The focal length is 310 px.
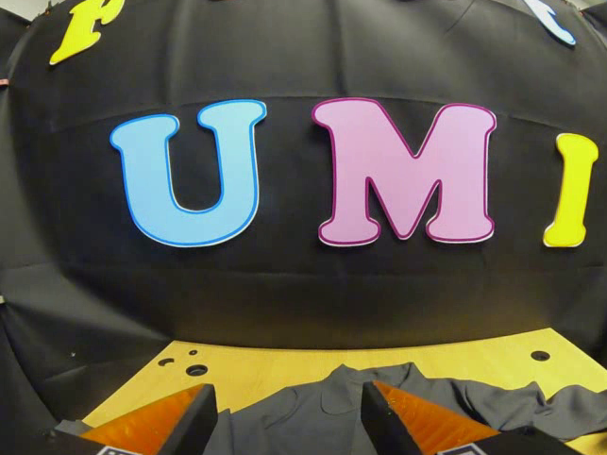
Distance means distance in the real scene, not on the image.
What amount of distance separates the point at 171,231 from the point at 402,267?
1.565 ft

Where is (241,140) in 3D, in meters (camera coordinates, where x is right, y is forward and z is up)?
(-0.114, 0.537, 0.188)

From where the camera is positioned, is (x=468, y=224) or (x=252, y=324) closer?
(x=468, y=224)

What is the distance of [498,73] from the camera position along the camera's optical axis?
0.46m

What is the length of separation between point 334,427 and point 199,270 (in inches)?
17.34

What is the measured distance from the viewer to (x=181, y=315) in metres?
0.65

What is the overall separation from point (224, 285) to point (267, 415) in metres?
0.32

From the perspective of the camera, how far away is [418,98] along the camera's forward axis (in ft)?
1.64

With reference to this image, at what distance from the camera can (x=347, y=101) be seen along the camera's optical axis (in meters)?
0.51

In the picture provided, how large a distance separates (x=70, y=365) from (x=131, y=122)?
731 millimetres

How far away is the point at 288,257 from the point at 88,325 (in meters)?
0.59

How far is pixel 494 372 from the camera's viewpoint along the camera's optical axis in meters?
0.51

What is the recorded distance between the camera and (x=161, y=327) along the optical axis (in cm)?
67.3

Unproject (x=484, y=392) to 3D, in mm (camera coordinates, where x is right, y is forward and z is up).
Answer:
(365, 429, -351)

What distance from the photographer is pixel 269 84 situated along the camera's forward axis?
1.685 feet

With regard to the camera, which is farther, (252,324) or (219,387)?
(252,324)

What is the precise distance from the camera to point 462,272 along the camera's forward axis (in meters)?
0.57

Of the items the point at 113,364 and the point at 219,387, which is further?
the point at 113,364

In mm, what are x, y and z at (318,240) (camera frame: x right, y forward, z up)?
(29, 575, -27)

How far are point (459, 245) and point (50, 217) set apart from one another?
0.97 m

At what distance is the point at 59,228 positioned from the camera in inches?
23.13
